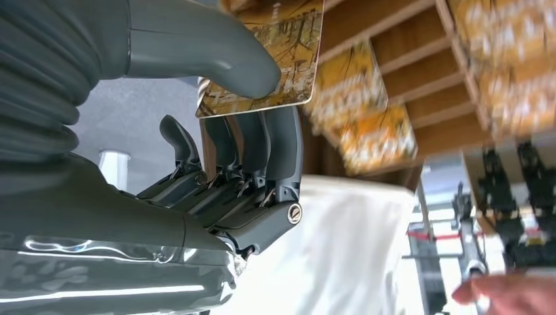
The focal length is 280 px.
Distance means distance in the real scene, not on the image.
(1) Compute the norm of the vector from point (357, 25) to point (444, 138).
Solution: ~3.4 inches
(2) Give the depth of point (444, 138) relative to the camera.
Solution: Maybe 6.6 inches.
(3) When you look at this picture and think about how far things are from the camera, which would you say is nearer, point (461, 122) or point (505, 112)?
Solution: The closer one is point (505, 112).
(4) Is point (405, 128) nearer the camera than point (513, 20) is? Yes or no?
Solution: no
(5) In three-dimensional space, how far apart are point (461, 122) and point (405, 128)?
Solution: I get 1.3 inches.
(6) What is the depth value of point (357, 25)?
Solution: Roughly 5.3 inches from the viewpoint.
